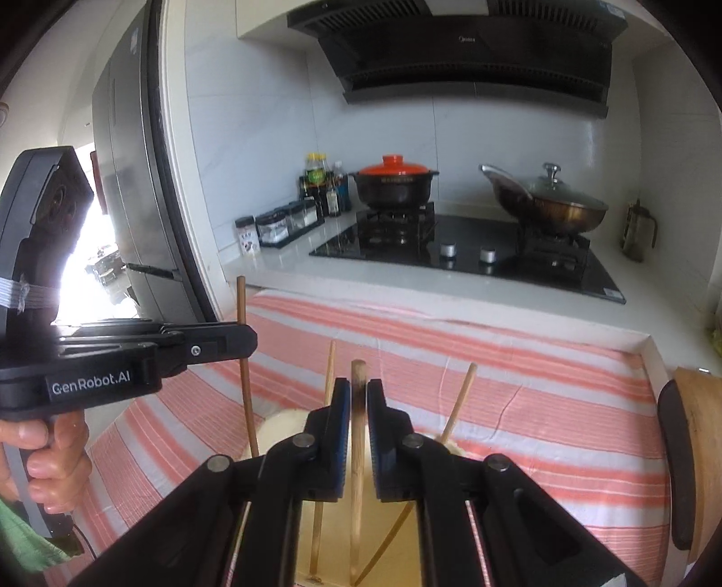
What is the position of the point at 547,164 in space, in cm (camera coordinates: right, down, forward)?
(47.0, -36.3, 48.8)

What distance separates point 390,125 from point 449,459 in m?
1.05

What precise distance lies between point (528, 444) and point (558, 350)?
201mm

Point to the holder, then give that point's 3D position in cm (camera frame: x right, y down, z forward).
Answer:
(282, 422), at (-6.1, 9.1, 21.0)

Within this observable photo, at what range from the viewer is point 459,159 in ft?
2.63

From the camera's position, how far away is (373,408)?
96 mm

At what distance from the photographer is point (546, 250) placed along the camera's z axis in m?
0.54

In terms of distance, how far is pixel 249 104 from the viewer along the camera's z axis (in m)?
0.64

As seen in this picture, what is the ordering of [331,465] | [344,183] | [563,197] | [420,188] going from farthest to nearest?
[344,183], [420,188], [563,197], [331,465]

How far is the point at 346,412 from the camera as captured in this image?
9.7cm

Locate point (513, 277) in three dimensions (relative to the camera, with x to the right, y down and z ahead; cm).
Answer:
(31.2, -6.8, 48.6)

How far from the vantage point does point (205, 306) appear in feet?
2.50

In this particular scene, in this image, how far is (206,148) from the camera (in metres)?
0.57

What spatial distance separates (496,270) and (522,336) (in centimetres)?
16.0

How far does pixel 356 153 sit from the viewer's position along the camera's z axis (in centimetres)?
94.5

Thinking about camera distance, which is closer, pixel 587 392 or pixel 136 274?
pixel 587 392

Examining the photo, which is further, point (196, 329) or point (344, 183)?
point (344, 183)

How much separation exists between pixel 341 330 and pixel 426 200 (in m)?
0.45
